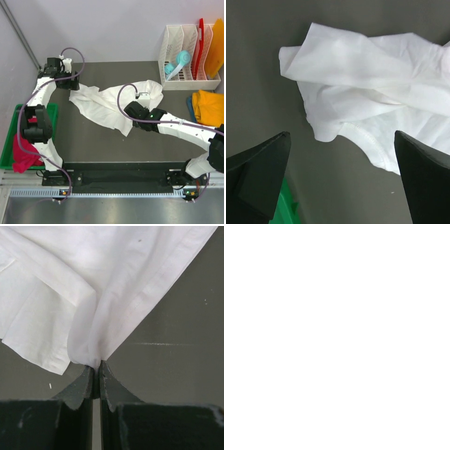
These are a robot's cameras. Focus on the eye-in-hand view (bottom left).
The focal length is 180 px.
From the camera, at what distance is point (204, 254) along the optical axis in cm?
24.1

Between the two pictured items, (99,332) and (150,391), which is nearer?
(99,332)

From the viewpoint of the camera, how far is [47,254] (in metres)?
0.223

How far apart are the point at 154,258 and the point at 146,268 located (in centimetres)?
1.5

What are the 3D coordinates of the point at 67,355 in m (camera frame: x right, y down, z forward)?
(-0.062, 0.025, 0.248)

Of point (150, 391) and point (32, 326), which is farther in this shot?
point (150, 391)

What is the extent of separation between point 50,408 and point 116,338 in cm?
16.3

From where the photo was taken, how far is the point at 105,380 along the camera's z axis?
100 mm

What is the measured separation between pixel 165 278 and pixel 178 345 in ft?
0.307

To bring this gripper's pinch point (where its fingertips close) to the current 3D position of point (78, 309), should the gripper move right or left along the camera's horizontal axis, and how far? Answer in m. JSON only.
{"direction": "left", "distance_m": 0.031}

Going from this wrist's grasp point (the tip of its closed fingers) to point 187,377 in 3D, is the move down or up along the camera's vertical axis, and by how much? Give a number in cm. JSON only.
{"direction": "down", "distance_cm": 3.4}

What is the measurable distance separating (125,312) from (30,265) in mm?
137

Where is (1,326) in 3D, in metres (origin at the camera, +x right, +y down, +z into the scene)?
(-0.153, -0.016, 0.243)

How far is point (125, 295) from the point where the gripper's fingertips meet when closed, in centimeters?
8.8

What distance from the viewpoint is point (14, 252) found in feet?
0.730

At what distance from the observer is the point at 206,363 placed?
0.849 ft

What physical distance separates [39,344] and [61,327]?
36 millimetres

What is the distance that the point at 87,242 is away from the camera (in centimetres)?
23.3

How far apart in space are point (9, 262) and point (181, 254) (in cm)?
21.7

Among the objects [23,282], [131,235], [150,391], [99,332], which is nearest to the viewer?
[99,332]

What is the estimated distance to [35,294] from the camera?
0.771ft

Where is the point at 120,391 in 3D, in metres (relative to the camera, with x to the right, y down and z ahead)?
(0.004, 0.025, 0.085)

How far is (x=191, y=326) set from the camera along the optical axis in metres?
0.252

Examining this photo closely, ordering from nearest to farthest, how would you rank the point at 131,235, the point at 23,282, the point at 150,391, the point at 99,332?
the point at 99,332 → the point at 131,235 → the point at 23,282 → the point at 150,391

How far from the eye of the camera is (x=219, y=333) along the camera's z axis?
0.254 m

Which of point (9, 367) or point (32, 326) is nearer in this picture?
point (32, 326)

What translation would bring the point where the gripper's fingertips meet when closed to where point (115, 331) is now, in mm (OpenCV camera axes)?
(15, -28, 45)
